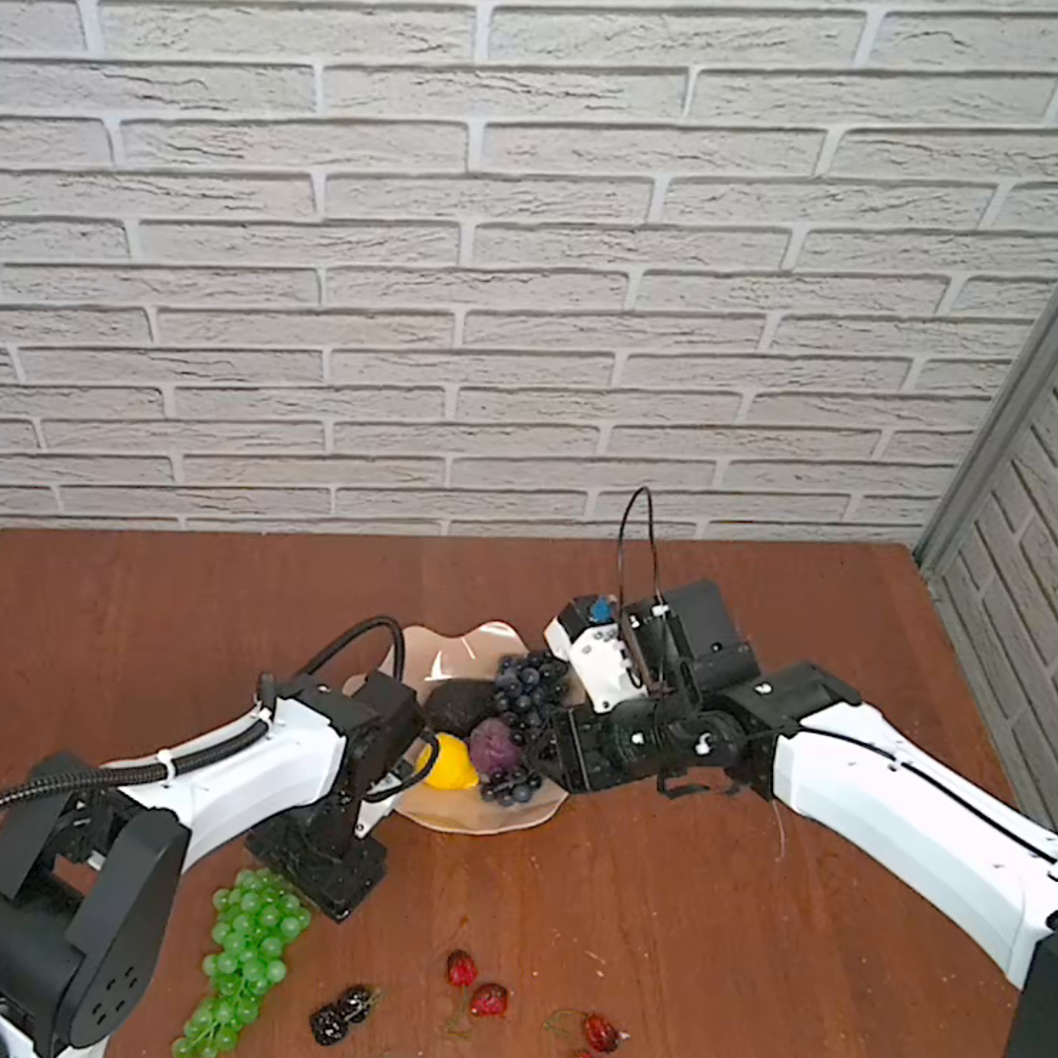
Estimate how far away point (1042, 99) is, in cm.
89.2
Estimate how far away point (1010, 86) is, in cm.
88.4
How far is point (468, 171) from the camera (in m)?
0.935
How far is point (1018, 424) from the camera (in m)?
1.110
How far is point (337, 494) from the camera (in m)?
1.230
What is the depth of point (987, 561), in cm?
119.4
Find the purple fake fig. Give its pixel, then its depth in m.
(493, 745), 1.001 m
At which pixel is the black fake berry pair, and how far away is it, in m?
(329, 1022), 0.860 m
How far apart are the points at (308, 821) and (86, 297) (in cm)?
59.5
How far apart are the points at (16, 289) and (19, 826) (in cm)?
68.9
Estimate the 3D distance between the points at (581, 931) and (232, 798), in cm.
46.6
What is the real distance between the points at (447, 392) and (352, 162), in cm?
26.9
